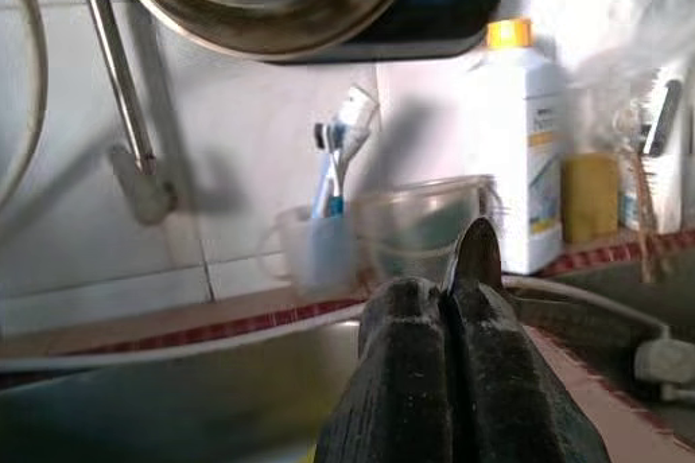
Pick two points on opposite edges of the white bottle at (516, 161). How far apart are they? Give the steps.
Physical size ≈ 22.5 cm
Opposite edges: (516, 19), (516, 272)
Size in pixels = 272 − 19 = 253 px
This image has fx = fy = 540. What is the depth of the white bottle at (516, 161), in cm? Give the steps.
Distance = focal length × physical size ÷ size in pixels = 540 × 22.5 ÷ 253 = 48.0 cm
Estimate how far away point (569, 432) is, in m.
0.060
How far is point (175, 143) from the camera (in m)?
0.488
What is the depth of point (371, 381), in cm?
6.5
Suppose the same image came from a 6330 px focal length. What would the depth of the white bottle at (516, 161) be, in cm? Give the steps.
Distance = focal length × physical size ÷ size in pixels = 6330 × 22.5 ÷ 253 = 562.9 cm
